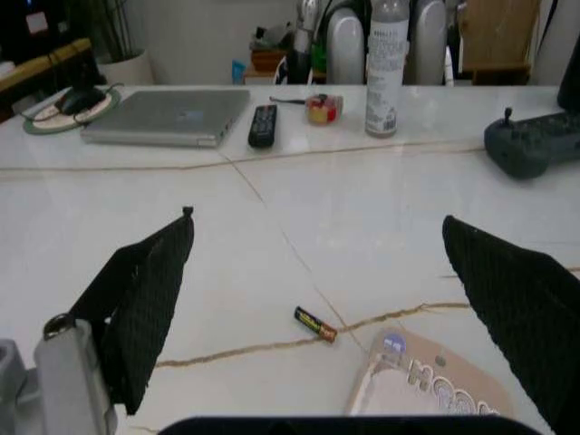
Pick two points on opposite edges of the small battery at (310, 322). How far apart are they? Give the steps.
Real size ≈ 4.2 cm
Edge pixels: (294, 312), (334, 338)
Apparent size = √((334 - 294)² + (338 - 312)²) = 48 px
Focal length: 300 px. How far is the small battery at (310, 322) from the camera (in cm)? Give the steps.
Distance from the camera = focal length · real size / apparent size = 300 · 4.2 / 48 = 26.2 cm
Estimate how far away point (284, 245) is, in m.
0.36
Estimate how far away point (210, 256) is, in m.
0.36
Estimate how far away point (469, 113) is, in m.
0.53
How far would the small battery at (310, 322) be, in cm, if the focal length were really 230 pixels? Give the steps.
Distance from the camera = focal length · real size / apparent size = 230 · 4.2 / 48 = 20.1 cm
